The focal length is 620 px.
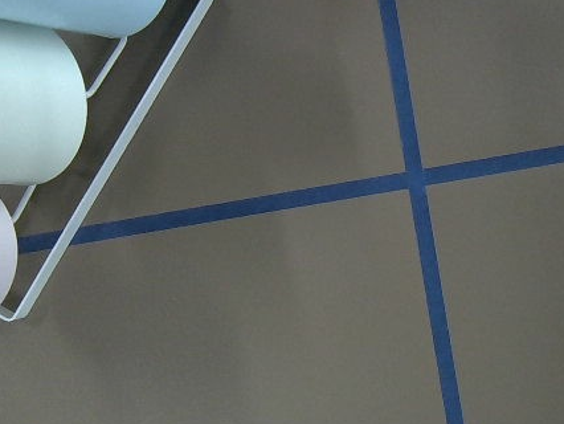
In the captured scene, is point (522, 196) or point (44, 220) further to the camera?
point (44, 220)

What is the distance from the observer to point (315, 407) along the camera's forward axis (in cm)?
35.6

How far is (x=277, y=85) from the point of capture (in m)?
0.365

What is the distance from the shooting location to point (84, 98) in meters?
0.281

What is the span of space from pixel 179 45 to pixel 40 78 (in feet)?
0.366

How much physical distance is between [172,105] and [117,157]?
4.4 centimetres

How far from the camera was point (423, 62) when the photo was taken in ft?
1.170

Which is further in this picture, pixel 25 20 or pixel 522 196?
pixel 522 196

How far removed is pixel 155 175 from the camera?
1.216ft

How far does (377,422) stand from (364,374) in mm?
29

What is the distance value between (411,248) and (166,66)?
0.173 metres

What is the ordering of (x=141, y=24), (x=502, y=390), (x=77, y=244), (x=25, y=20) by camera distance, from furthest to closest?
(x=77, y=244), (x=502, y=390), (x=141, y=24), (x=25, y=20)

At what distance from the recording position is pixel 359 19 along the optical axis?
14.22 inches

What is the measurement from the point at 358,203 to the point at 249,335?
0.101 meters

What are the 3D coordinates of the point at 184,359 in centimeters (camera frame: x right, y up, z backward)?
(-5.7, -8.7, -36.5)

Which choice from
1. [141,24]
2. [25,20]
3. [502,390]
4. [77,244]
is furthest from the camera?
[77,244]

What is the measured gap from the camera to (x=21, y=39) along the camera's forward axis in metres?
0.265

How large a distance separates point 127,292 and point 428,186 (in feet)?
0.613

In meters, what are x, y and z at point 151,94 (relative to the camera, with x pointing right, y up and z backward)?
(-0.074, 0.066, -0.365)

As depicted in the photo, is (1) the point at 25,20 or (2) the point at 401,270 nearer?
(1) the point at 25,20

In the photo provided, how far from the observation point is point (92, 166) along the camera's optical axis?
1.225 ft

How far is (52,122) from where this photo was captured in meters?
0.271

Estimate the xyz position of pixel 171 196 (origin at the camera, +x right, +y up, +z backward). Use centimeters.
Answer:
(-6.4, 0.9, -36.9)
